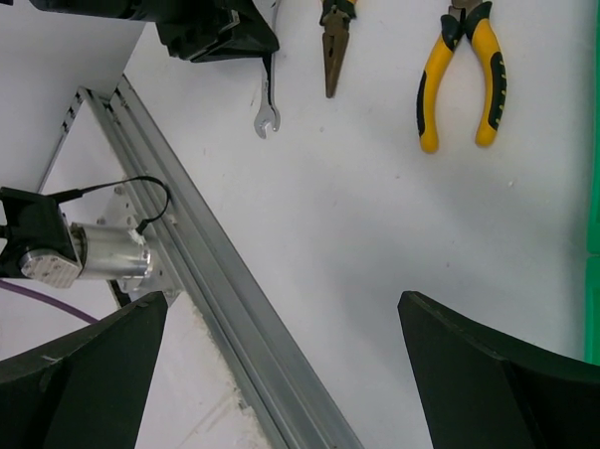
Would a person carrying the wrench @ (267, 117) over to the pliers @ (468, 18) have to move it toward the right or the left side of the photo? right
Is the pliers @ (468, 18) a place that the wrench @ (267, 117) reaches by moving closer to the camera or farther from the camera? closer
When the pliers @ (468, 18) is moved to the wrench @ (267, 117), is the motion up or down in the image? down
